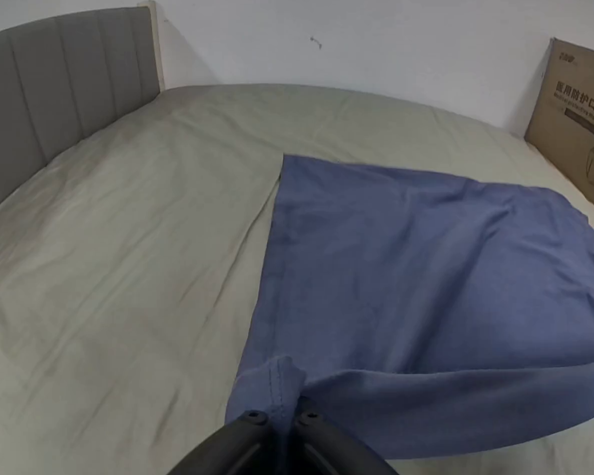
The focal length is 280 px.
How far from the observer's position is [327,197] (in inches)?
13.76

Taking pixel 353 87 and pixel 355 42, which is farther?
pixel 353 87

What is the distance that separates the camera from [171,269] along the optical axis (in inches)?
9.86

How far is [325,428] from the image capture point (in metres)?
0.07

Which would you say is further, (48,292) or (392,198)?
(392,198)

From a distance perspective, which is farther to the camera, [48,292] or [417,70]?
[417,70]

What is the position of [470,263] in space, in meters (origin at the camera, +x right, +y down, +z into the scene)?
(0.187, 0.023, 0.272)

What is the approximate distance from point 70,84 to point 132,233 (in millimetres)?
572

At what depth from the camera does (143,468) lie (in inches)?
4.63

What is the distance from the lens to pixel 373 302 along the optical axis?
0.23 m

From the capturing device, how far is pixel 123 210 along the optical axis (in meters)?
0.32

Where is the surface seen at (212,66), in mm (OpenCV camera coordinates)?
(-309, -663, 943)

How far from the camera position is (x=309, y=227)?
0.30 metres

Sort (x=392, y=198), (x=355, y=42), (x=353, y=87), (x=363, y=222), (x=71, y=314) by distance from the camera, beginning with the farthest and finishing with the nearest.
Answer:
1. (x=353, y=87)
2. (x=355, y=42)
3. (x=392, y=198)
4. (x=363, y=222)
5. (x=71, y=314)

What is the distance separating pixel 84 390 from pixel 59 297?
0.12m

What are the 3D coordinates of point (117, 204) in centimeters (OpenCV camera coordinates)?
(-23.8, -5.2, 33.3)

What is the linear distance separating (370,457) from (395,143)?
57.2 cm

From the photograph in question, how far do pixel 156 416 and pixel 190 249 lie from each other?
165 millimetres

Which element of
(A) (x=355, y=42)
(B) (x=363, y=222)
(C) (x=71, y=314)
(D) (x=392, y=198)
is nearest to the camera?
(C) (x=71, y=314)

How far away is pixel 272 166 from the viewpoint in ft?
1.35

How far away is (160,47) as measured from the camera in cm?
87.7

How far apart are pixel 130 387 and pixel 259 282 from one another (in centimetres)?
13.7

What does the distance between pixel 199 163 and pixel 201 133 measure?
14.3 cm
